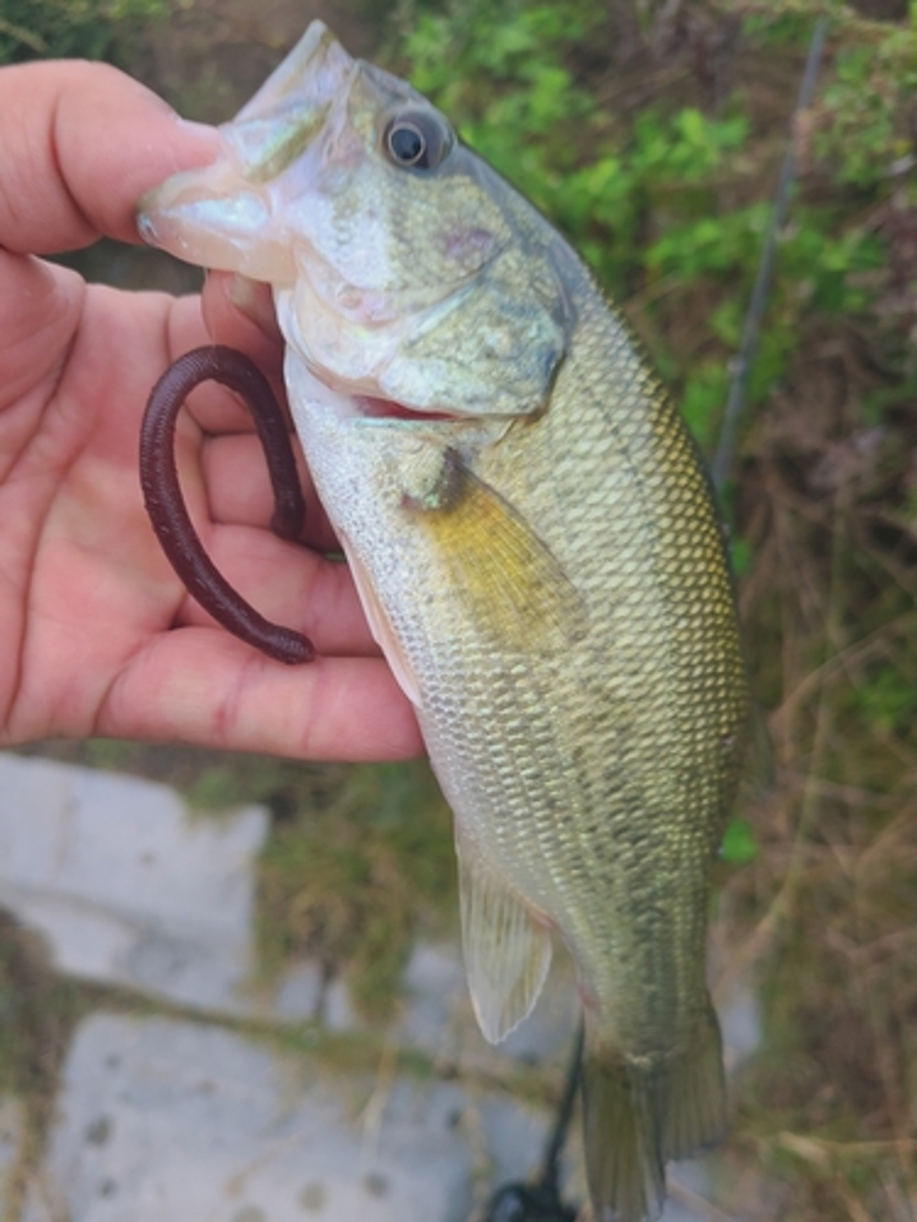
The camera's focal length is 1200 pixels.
The camera is separated from the soft plastic worm lure by 0.237 m.
The distance of the soft plastic worm lure near x=177, y=509 from the spot at x=206, y=179 is about 0.062 m.
Relative to the camera, the spot at x=206, y=179 sits at a depth of 0.221 m.
From where the picture was taken, the spot at x=431, y=592 is about 0.235 m away.
The depth of the spot at x=448, y=736 is 0.244 m.
A straight line from the spot at x=448, y=736 to the spot at x=431, y=592 would be 0.031 m long.
The range from the camera to the spot at x=404, y=340 is 0.228 m.
